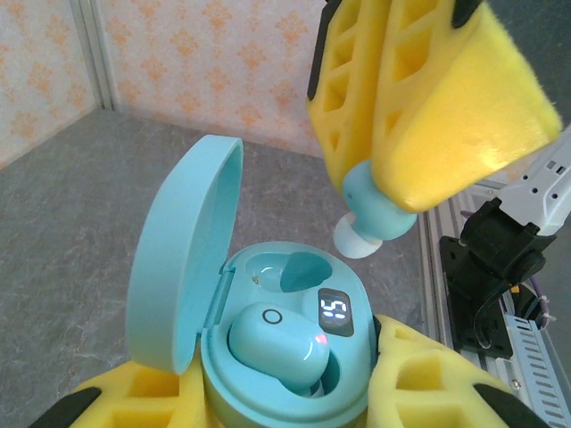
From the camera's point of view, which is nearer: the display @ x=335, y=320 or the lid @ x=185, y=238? the lid
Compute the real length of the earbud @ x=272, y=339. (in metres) ~0.020 m
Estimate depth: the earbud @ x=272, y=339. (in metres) ~0.067 m
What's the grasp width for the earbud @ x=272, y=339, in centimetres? ~1.3 cm
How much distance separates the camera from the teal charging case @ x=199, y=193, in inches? ~2.3 in
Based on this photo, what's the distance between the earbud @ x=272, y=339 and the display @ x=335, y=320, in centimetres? ~2.1 cm
